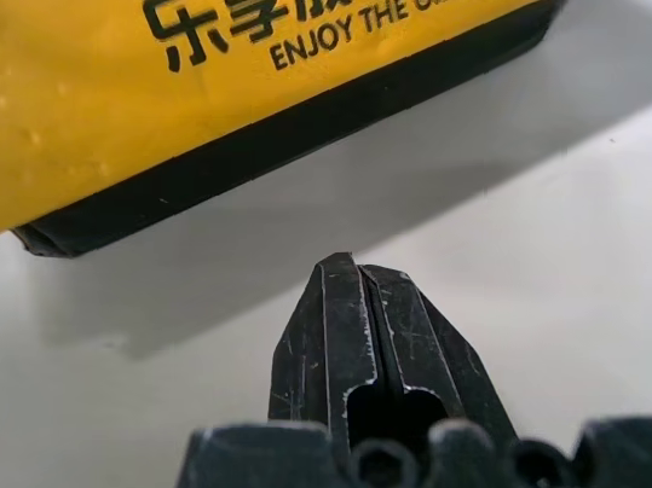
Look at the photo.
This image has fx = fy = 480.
Say which is more distant from the camera: point <208, 347> or point <329, 373>.
Point <208, 347>

Which sits closer to the camera, point <446, 352> or point <506, 6>, in this frame?
Point <446, 352>

i need the depth for point <17, 352>
12.3 centimetres

For this image, determine the depth of point <438, 19>.
12.2 centimetres

Report the depth value at point <619, 152>.
14.4 centimetres

Using depth, how far is point <446, 352> from point <438, 19>?
9.2 centimetres

